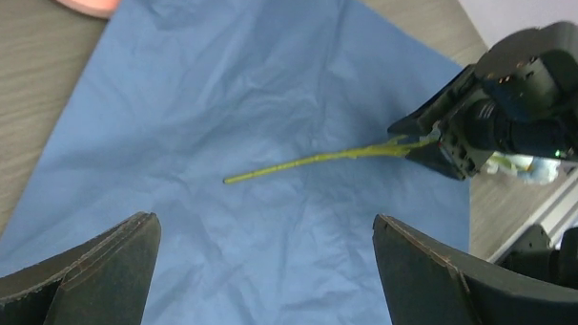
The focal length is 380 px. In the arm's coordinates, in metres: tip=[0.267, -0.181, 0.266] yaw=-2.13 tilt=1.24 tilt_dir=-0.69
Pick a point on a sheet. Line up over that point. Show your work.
Sheet: pixel (233, 65)
Spot straight below the gripper: (174, 269)
Offset right in the image: about 0.049 m
Offset up in the image: about 0.239 m
Image right, in the arm's axes = (cos(yaw), sin(yaw)) = (cos(-2.13), sin(-2.13)) = (-0.531, -0.848)
Image up, in the arm's axes = (-sin(yaw), cos(yaw)) = (0.848, -0.531)
Move = offset right * image right + offset up * image up = 0.049 * (-0.531, -0.848) + 0.239 * (0.848, -0.531) = (0.177, -0.168) m
Target = tip + move = (0.267, -0.181) + (0.177, -0.168) = (0.444, -0.349) m
Distance to move = sqrt(0.177^2 + (-0.168)^2) = 0.244 m
Already lined up (within 0.02 m)? 0.244 >= 0.02, so no
